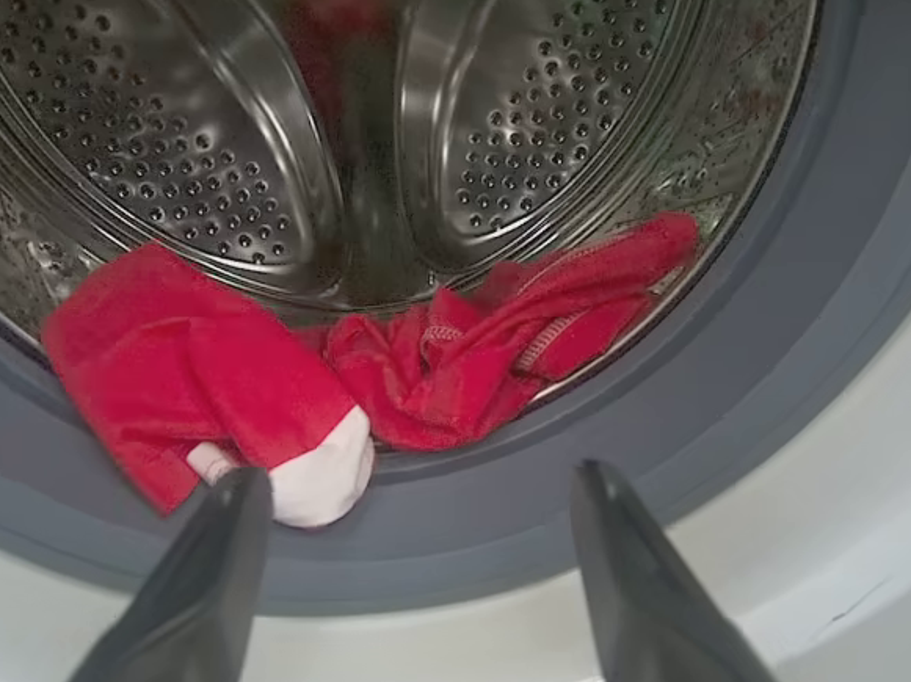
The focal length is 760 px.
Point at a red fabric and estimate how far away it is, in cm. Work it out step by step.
Location: (184, 369)
Endpoints: (103, 443), (263, 310)
Size in pixels = √((263 - 103)² + (443 - 310)²) = 208 px
Actual size ≈ 7.6 cm
Distance = focal length · actual size / size in pixels = 760 · 7.6 / 208 = 27.8 cm
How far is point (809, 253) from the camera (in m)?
0.224
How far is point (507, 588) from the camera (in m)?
0.281
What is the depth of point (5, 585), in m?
0.253
